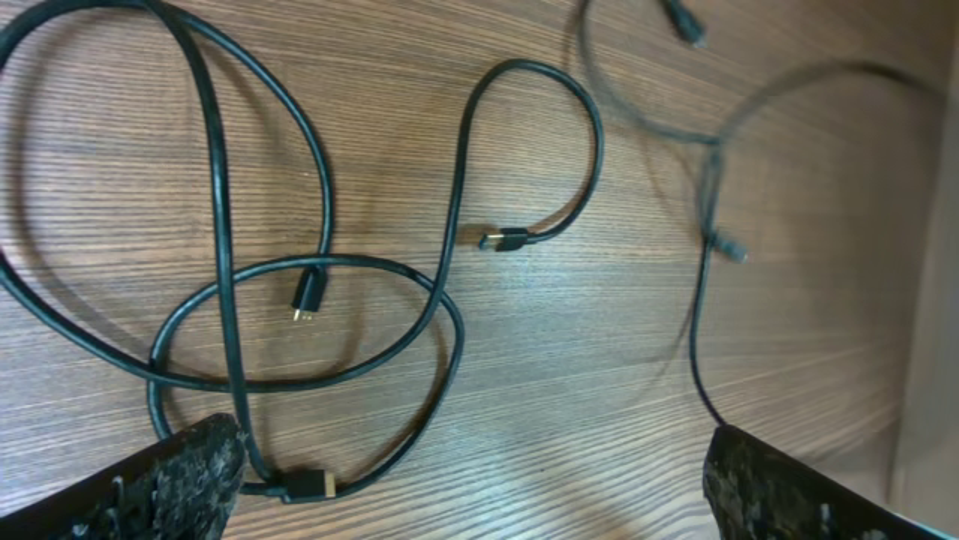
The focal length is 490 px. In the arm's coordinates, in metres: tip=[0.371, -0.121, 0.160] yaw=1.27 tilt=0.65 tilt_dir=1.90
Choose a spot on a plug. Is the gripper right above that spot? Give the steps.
Plug: at (310, 287)
Where the gripper would land: (296, 310)
Gap right in the picture ~ 0.007 m
Gap up in the picture ~ 0.013 m
Picture right, in the arm's axes = (cos(yaw), sin(yaw)) = (cos(1.27), sin(1.27)) = (0.296, 0.955)
Picture up, in the arm's axes = (-sin(yaw), cos(yaw)) = (-0.955, 0.296)
Move = gap right * picture right + gap up * picture up = 0.007 * (0.296, 0.955) + 0.013 * (-0.955, 0.296) = (-0.010, 0.011) m
Goal = tip + move = (0.371, -0.121) + (-0.010, 0.011) = (0.361, -0.110) m
Distance to move = sqrt((-0.010)**2 + 0.011**2) = 0.015 m
Lined up (within 0.02 m)? 0.015 < 0.02, so yes
